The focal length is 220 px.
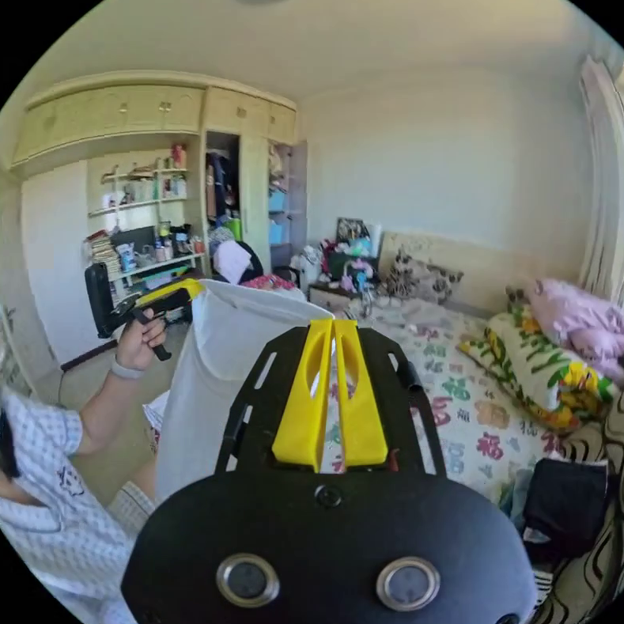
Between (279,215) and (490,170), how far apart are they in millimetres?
2550

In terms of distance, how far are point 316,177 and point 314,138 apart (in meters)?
0.538

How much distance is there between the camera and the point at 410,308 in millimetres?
1583

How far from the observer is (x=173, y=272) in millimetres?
2166

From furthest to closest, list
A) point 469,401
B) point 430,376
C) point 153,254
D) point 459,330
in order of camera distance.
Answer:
point 153,254, point 459,330, point 430,376, point 469,401

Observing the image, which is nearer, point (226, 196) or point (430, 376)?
point (430, 376)

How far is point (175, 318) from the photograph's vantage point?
2.578 meters

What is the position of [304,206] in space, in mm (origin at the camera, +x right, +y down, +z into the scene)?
(-119, -1351, 2695)

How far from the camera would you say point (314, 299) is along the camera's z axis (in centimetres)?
227.0

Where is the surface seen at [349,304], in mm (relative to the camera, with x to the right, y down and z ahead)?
(313, -62, 1828)

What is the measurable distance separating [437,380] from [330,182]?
2.351 metres

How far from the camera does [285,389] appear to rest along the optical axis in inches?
3.10

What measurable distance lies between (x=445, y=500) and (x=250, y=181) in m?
2.819

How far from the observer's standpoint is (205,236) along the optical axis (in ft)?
7.049

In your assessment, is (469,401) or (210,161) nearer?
(469,401)

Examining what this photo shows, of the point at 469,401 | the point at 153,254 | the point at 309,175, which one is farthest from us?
the point at 309,175

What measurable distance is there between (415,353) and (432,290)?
75.6 centimetres

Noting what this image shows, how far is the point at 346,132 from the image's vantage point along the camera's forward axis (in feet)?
6.661

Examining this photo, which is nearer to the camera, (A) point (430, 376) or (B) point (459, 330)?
(A) point (430, 376)

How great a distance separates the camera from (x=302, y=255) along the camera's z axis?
2.316 meters

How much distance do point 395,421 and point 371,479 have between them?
0.079 feet

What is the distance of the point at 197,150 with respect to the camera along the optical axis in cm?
185.9

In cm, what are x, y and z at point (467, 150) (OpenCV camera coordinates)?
(134.0, -148.6, 139.2)
